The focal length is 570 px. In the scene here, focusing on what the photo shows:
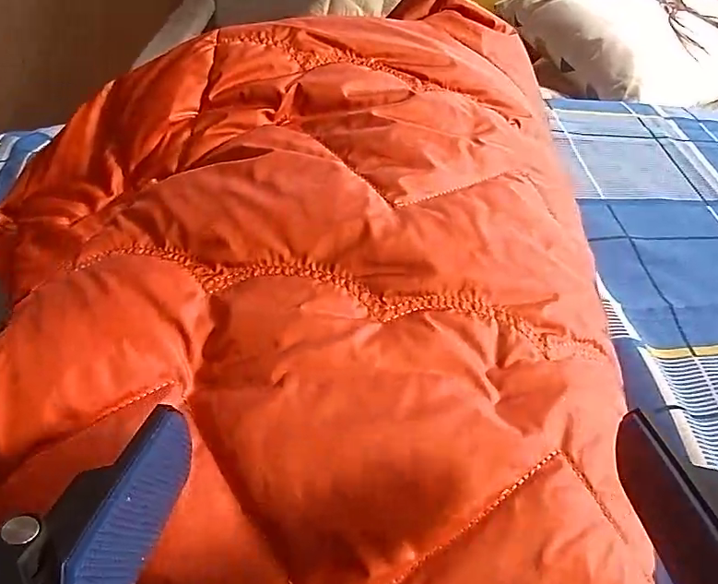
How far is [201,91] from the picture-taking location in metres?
0.214

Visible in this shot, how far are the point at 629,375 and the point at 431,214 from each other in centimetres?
15.5

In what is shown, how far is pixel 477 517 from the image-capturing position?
0.393 feet

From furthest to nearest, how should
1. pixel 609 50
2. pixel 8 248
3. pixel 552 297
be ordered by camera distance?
pixel 609 50, pixel 8 248, pixel 552 297

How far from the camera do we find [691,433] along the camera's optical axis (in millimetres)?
228

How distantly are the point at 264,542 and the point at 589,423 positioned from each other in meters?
0.088

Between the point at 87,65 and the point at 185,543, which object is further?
the point at 87,65

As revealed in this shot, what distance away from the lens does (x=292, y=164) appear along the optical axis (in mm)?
175

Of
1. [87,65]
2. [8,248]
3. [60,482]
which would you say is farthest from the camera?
[87,65]

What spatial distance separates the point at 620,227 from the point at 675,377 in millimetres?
137

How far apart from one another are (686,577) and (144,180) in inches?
7.99

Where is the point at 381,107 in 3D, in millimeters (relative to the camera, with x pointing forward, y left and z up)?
(208, -8, 70)

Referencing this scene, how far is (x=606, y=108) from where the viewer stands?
51.7 centimetres

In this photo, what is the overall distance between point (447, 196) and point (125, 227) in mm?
102

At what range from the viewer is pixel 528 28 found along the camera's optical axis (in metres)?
0.800

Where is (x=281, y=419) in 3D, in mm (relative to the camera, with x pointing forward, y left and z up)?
(126, 18, -29)

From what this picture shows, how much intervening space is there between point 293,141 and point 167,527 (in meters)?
0.128

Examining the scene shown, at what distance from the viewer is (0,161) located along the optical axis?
45.9 centimetres

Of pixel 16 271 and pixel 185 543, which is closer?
pixel 185 543

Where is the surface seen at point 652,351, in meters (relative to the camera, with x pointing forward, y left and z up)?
(0.280, -0.158, -0.034)

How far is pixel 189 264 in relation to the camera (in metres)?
0.153

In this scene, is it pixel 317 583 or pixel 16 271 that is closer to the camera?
pixel 317 583

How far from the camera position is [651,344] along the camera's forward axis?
286 millimetres
